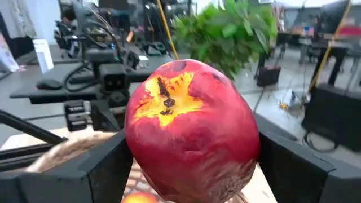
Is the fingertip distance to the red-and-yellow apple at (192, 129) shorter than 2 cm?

No.

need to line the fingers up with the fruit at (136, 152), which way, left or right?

That's left.

